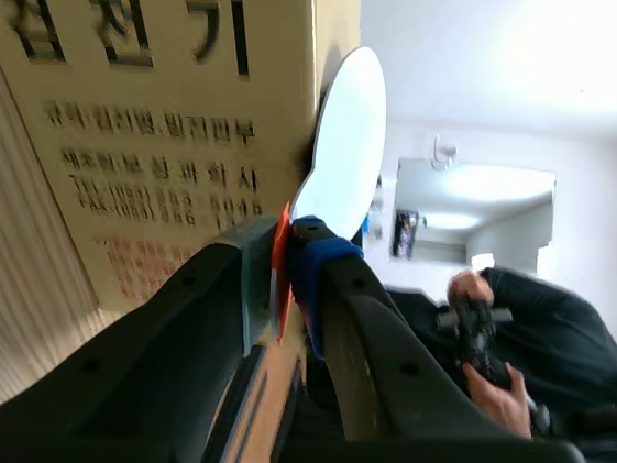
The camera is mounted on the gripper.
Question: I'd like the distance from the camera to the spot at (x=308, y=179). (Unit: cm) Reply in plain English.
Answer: From the viewpoint of this photo, the spot at (x=308, y=179) is 13.4 centimeters away.

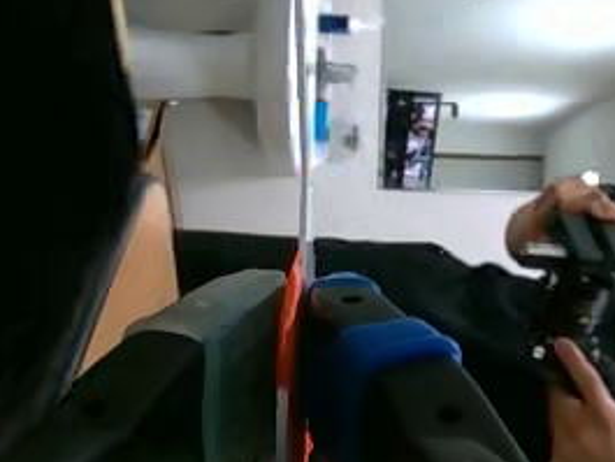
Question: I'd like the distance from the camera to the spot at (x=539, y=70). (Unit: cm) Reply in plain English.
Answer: From the viewpoint of this photo, the spot at (x=539, y=70) is 264.4 centimeters away.

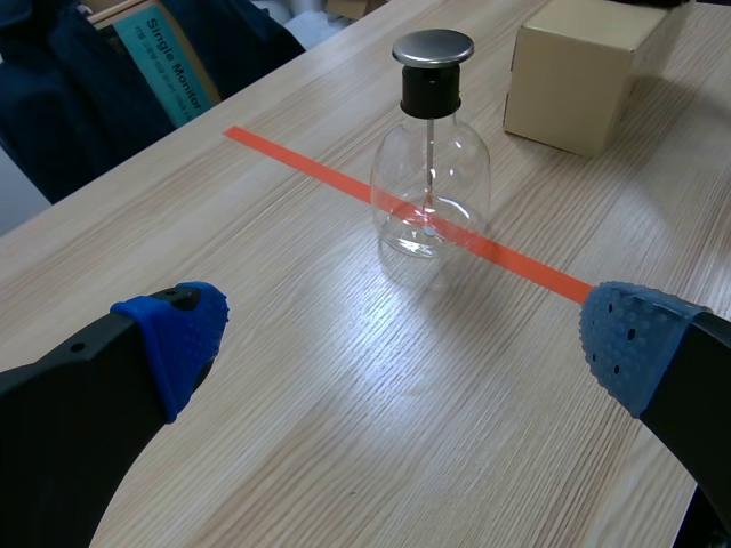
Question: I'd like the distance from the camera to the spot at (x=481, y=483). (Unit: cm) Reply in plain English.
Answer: From the viewpoint of this photo, the spot at (x=481, y=483) is 25.5 centimeters away.

